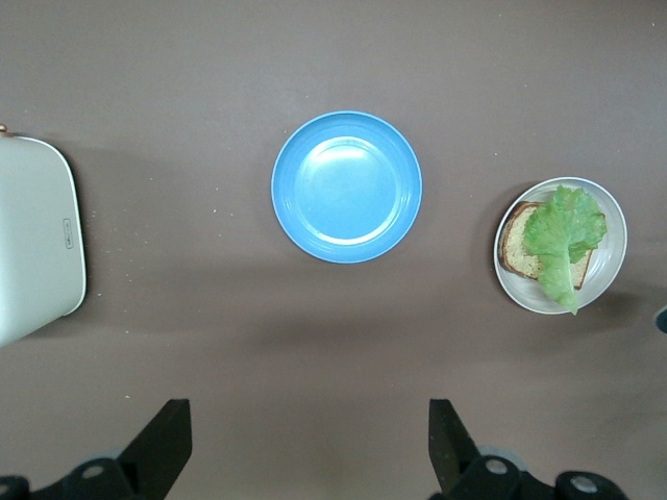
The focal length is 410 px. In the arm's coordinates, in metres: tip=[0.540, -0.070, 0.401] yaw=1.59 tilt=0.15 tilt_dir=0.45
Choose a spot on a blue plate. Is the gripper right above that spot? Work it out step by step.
Blue plate: pixel (346, 188)
Where the gripper would land: (311, 236)
Gap right in the image ≈ 0.050 m
Gap up in the image ≈ 0.063 m
Image right, in the arm's axes = (cos(yaw), sin(yaw)) = (cos(1.59), sin(1.59)) = (-0.019, 1.000)
Image up, in the arm's axes = (-sin(yaw), cos(yaw)) = (-1.000, -0.019)
Move = gap right · image right + gap up · image up = 0.050 · (-0.019, 1.000) + 0.063 · (-1.000, -0.019) = (-0.064, 0.049) m
Goal = tip + move = (0.540, -0.070) + (-0.064, 0.049) = (0.476, -0.021) m
Length of the move = √((-0.064)² + 0.049²) = 0.081 m
Lined up (within 0.02 m)? 0.081 ≥ 0.02, so no
